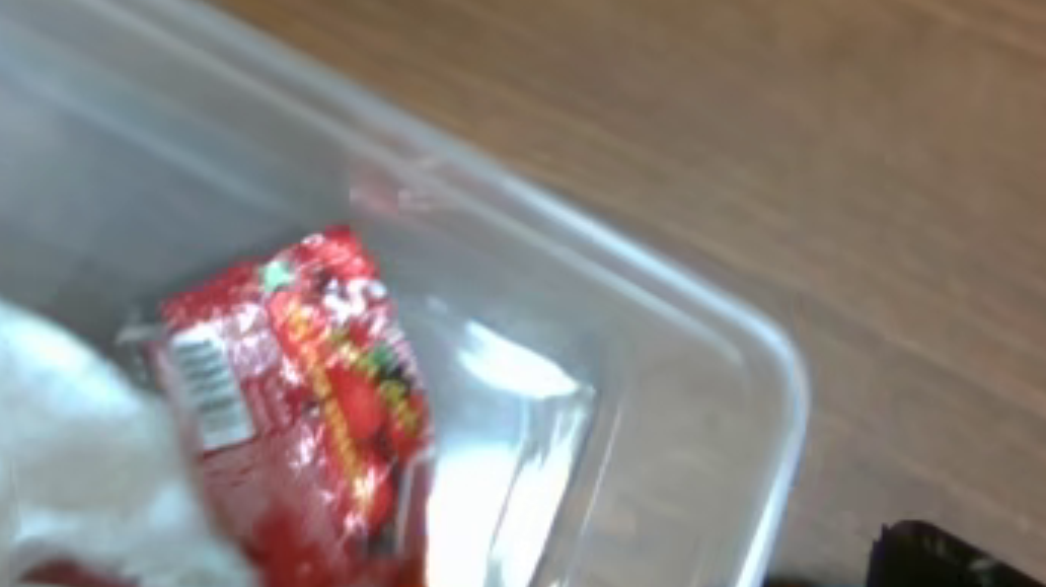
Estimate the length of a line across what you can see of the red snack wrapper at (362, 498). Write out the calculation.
Physical size ~ 5.6 cm
Edge pixels: (241, 550), (429, 471)
Apparent size = sqrt((429 - 241)**2 + (550 - 471)**2) = 204 px
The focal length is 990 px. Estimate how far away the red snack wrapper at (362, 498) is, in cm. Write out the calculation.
Depth = focal length * physical size / apparent size = 990 * 5.6 / 204 = 27.2 cm
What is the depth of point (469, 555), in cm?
29.8
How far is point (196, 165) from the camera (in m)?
0.31
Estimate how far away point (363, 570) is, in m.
0.27
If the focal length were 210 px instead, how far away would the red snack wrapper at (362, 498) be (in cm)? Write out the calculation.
Depth = focal length * physical size / apparent size = 210 * 5.6 / 204 = 5.8 cm
